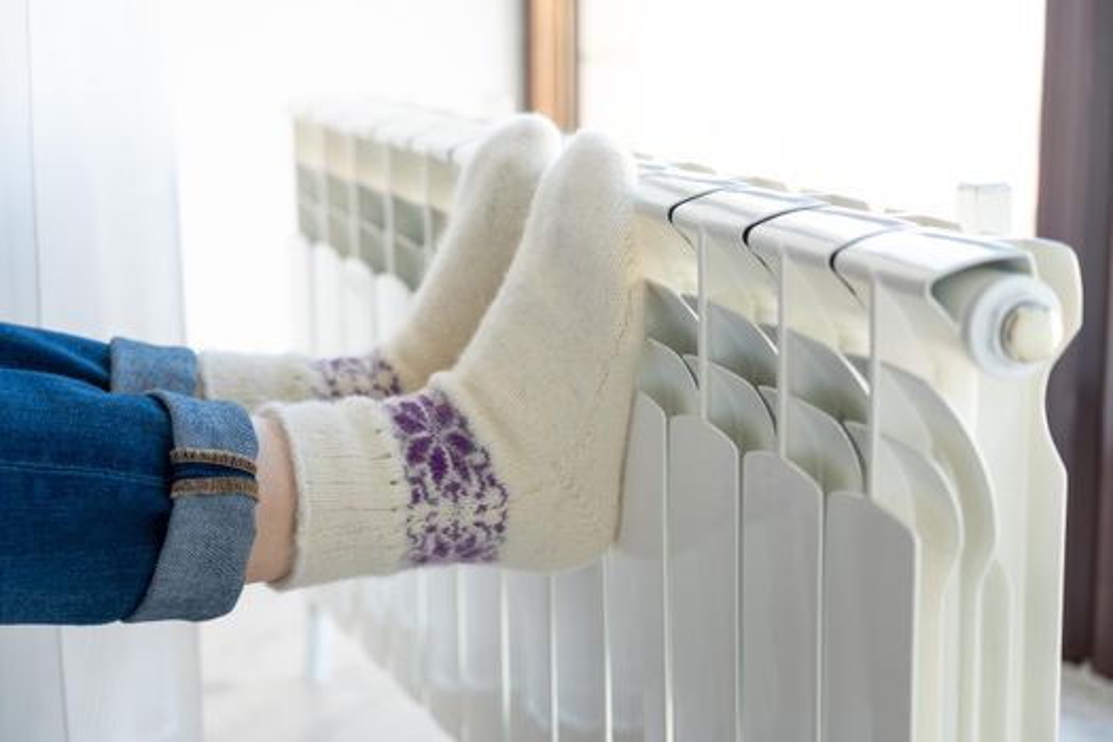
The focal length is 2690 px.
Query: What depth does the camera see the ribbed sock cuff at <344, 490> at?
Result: 4.9 feet
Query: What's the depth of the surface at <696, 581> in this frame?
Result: 4.9 feet
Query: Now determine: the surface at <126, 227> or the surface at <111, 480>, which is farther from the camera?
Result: The surface at <126, 227>
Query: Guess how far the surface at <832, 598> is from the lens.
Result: 4.5 feet
